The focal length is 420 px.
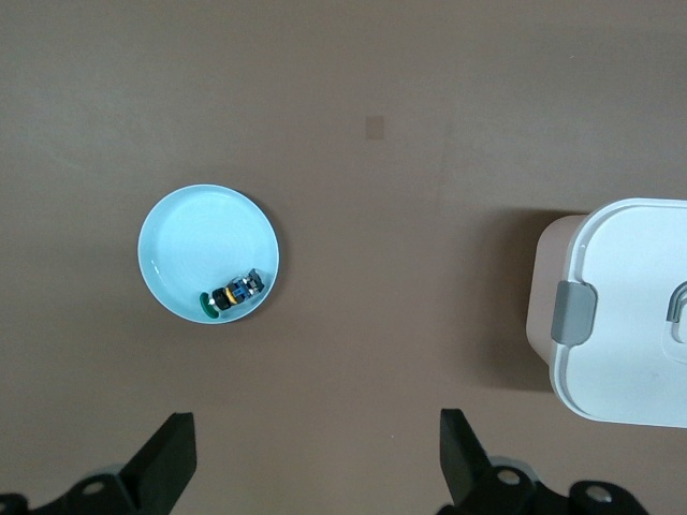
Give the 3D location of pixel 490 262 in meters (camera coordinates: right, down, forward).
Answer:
(0.194, 0.000, 0.563)

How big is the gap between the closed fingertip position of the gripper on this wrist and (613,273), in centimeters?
37.3

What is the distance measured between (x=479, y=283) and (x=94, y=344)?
1.781ft

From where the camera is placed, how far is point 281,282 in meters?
0.568

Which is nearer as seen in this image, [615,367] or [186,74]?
[615,367]

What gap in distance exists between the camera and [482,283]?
22.34 inches

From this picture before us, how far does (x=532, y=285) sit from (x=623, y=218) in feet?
0.556

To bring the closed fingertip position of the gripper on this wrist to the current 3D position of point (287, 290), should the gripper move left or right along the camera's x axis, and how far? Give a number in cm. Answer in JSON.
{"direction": "left", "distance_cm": 7.1}

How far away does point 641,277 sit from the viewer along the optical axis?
410 millimetres

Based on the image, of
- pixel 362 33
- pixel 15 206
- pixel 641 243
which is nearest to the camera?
pixel 641 243

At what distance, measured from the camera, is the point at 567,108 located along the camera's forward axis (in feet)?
1.744

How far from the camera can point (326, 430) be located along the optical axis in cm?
60.2

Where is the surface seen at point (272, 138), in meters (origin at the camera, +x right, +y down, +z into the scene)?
(-0.097, -0.160, 0.538)

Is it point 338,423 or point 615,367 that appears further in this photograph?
point 338,423

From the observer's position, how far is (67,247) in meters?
0.560

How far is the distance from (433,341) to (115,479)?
1.670ft

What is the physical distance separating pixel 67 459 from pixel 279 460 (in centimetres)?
31.4

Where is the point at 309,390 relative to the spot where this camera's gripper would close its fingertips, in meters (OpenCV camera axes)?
(-0.043, 0.120, 0.427)

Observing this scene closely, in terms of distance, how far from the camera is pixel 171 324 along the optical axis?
0.577 m

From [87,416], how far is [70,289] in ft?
0.623

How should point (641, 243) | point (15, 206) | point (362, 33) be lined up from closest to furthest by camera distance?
point (641, 243), point (362, 33), point (15, 206)

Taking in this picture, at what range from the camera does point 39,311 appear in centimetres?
57.4

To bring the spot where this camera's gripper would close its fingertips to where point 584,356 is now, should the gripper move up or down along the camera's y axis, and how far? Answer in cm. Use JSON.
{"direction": "down", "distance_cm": 3.5}

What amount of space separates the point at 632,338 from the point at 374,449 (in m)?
0.369

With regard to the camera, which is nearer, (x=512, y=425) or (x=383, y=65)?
(x=383, y=65)

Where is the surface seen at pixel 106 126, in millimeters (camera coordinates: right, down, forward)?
(-312, -177, 535)

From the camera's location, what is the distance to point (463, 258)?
0.562m
